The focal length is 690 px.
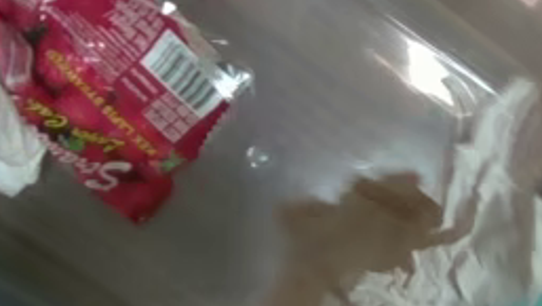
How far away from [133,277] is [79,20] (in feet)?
0.34

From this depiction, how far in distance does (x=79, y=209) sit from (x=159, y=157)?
4.7 centimetres

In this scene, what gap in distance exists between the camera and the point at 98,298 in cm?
28.1

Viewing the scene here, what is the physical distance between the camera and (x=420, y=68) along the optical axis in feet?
0.96

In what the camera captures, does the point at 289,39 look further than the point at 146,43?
Yes

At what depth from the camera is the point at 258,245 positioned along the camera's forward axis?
0.935ft

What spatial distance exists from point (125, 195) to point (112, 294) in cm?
5.0

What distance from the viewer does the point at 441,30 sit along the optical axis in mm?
293

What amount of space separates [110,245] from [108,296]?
0.067 ft

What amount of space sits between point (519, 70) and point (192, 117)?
0.14 m

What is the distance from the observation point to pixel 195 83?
0.27m

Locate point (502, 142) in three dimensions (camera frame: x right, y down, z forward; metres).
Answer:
(0.099, -0.004, 0.286)

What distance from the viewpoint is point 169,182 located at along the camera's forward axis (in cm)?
26.7

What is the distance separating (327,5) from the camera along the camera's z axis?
0.29m

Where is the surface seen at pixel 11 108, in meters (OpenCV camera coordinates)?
(-0.090, -0.015, 0.252)

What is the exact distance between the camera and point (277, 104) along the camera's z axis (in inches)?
11.34

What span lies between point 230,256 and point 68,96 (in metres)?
0.09

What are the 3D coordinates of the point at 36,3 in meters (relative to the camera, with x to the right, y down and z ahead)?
(-0.087, -0.055, 0.269)

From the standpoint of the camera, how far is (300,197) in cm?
28.7
